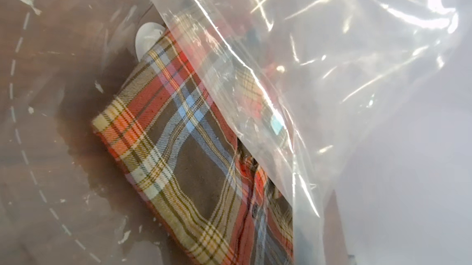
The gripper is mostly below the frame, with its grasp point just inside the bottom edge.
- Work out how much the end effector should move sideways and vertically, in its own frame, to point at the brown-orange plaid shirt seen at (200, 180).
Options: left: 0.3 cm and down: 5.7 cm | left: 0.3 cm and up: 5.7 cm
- left: 0.3 cm and down: 5.7 cm
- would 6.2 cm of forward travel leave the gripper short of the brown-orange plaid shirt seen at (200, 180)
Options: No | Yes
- Yes
